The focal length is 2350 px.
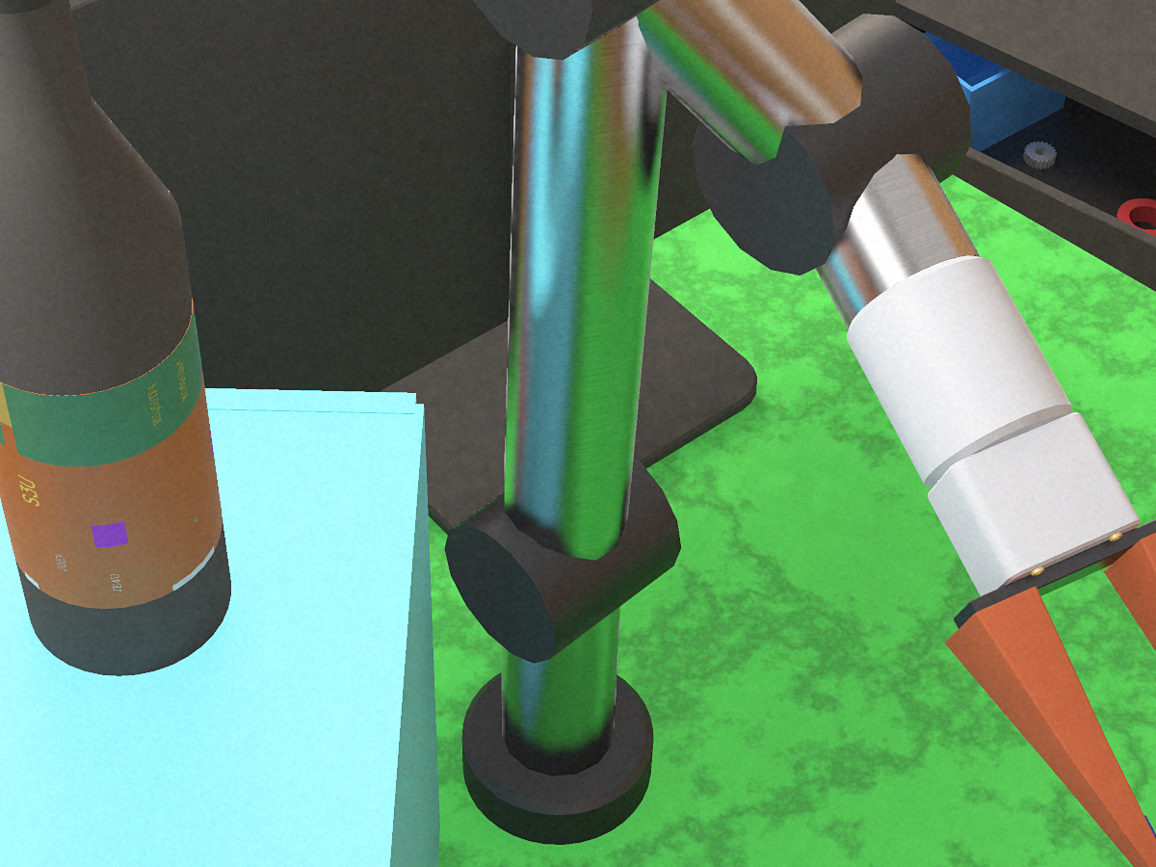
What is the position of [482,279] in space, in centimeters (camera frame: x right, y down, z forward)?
(-5.2, -8.4, 128.2)

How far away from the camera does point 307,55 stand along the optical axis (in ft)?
3.57

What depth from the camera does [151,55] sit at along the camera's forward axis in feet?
3.36

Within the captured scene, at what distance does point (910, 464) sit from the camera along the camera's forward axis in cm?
136.4

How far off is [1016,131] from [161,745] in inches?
61.21

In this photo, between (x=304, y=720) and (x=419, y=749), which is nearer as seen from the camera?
(x=304, y=720)

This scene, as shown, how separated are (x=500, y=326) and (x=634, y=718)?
1.034 feet

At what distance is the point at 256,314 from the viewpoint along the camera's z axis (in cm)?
117.5

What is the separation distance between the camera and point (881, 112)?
88.5 cm

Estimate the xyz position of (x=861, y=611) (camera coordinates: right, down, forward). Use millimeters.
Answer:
(156, 97, 1291)

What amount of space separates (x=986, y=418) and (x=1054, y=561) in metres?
0.06

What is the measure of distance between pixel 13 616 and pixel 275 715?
4.37 inches

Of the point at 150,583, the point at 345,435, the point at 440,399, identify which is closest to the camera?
the point at 150,583

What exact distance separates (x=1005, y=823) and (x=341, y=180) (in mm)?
467

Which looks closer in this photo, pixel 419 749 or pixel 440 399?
pixel 419 749

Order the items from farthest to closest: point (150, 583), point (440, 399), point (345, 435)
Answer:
point (440, 399) → point (345, 435) → point (150, 583)

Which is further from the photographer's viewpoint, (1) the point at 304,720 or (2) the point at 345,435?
(2) the point at 345,435

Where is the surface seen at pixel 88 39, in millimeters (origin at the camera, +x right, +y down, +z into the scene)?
(-207, -167, 996)

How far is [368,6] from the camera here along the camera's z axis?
109.5cm

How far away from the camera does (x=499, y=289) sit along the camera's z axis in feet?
4.26

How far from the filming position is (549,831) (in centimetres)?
117.2

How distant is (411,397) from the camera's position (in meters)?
0.96

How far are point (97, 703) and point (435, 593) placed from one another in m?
0.45
